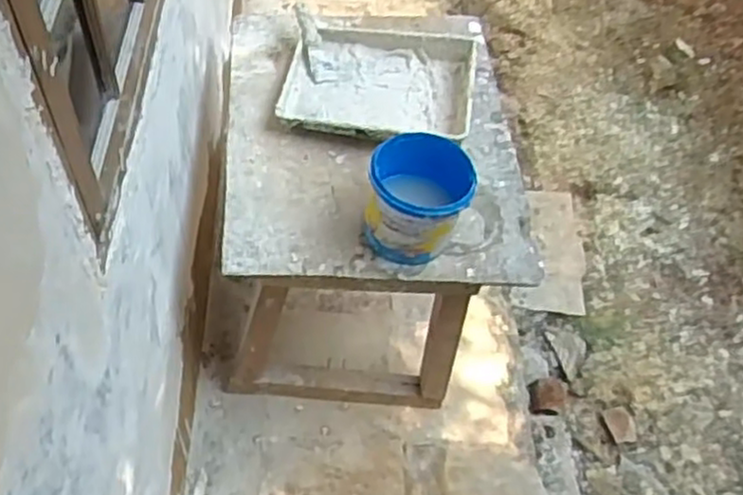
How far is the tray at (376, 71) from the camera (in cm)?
143.9
